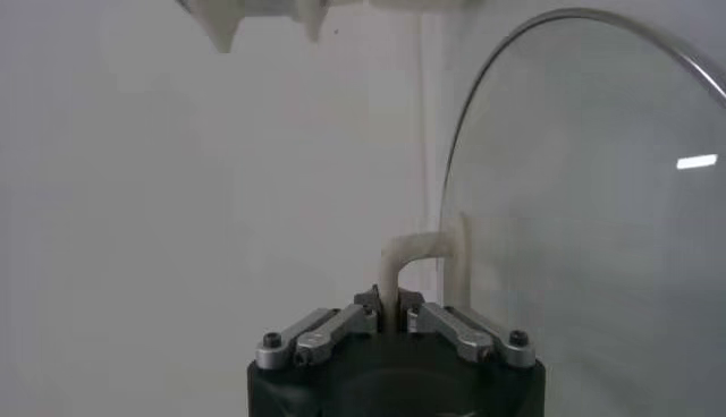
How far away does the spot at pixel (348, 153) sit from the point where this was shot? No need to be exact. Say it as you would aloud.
Fifty-five centimetres
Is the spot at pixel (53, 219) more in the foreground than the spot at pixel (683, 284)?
No
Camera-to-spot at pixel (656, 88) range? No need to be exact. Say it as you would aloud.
Fifteen centimetres
